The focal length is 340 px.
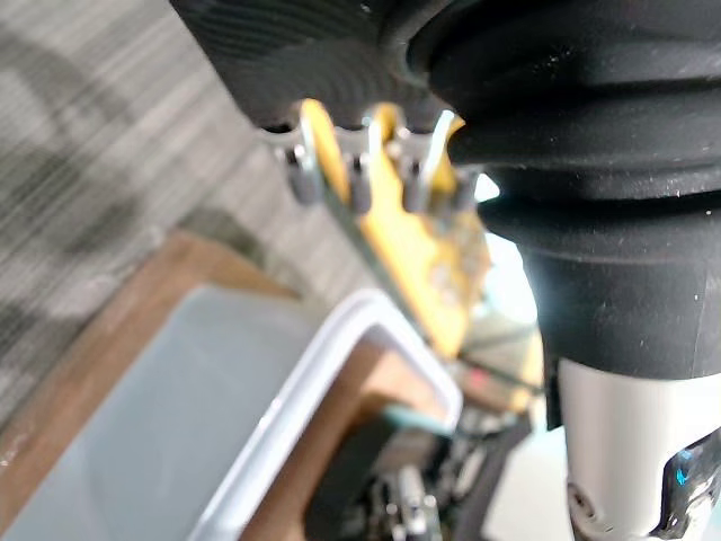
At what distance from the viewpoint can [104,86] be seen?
1.556 feet

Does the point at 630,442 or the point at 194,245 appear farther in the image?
the point at 194,245

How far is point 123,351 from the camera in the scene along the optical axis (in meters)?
0.45

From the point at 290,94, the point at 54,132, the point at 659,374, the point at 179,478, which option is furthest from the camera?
the point at 54,132

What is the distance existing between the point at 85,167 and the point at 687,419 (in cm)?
64.7

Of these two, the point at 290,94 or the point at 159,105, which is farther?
the point at 159,105

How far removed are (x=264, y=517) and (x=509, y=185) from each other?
1.047 feet

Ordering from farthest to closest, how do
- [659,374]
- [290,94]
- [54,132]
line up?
[54,132] → [290,94] → [659,374]

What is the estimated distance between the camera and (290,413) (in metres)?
0.28

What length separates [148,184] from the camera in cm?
53.9

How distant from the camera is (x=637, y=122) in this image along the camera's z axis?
4.3 centimetres

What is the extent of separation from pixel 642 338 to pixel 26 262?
0.63 meters

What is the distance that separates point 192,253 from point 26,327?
0.746ft

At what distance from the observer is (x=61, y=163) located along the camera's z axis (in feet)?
1.49

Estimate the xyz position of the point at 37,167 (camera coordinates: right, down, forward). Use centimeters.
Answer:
(-43.7, -14.7, 43.4)

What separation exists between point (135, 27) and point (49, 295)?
0.40m

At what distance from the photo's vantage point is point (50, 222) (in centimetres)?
45.3

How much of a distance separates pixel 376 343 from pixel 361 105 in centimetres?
27.6

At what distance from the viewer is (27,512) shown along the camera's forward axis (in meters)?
0.36

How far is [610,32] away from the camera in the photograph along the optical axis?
4.2cm

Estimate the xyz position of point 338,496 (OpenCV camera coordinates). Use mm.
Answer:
(-28, 170, 269)

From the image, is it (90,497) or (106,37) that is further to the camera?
(106,37)

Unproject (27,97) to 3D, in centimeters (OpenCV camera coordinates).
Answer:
(-43.5, -22.9, 41.5)
